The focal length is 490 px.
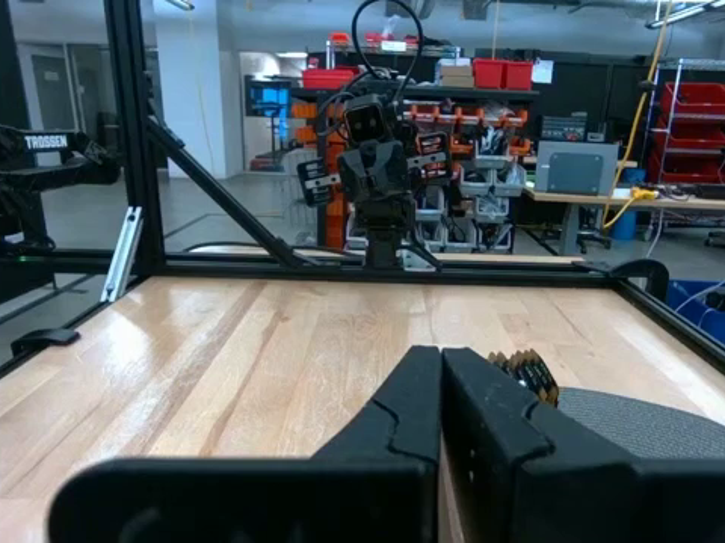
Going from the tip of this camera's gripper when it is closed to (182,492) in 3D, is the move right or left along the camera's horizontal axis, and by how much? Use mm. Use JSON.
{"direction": "left", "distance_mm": 30}

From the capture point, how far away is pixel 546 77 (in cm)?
344.1

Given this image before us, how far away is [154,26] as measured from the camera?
458.9cm

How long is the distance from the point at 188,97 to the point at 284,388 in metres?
4.780

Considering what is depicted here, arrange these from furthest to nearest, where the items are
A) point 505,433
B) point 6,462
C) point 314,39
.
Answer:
point 314,39 > point 6,462 > point 505,433

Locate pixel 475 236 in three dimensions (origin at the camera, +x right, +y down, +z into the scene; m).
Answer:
(0.500, -0.157, 2.163)

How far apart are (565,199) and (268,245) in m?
1.696

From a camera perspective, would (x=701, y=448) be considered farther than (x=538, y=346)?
No

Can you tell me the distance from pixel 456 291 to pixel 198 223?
299.0 cm

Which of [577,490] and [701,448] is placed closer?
[577,490]

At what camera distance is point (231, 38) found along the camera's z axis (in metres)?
4.548

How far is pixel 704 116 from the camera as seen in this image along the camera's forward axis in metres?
3.399

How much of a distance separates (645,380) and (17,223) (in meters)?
0.883

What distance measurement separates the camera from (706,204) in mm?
2068

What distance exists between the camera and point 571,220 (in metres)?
2.358

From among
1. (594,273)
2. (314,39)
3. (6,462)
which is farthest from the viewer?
(314,39)

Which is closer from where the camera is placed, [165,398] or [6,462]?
[6,462]

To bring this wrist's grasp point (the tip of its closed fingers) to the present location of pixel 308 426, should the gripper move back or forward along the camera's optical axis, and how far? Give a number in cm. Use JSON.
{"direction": "forward", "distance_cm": 30.3}

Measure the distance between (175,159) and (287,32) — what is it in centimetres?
431.3

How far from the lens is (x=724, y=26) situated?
4148 millimetres

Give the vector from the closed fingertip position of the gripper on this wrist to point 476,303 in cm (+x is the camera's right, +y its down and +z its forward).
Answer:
(14.2, 2.6, 56.9)

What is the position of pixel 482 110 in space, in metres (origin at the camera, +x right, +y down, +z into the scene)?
(0.516, -0.688, 2.089)

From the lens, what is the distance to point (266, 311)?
641 mm

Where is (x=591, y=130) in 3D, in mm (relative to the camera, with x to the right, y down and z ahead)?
(1678, -1035, 3520)

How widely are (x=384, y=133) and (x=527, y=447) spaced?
56.9 centimetres

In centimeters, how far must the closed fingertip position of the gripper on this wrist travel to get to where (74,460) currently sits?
36.5

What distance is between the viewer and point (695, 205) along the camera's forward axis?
2055 mm
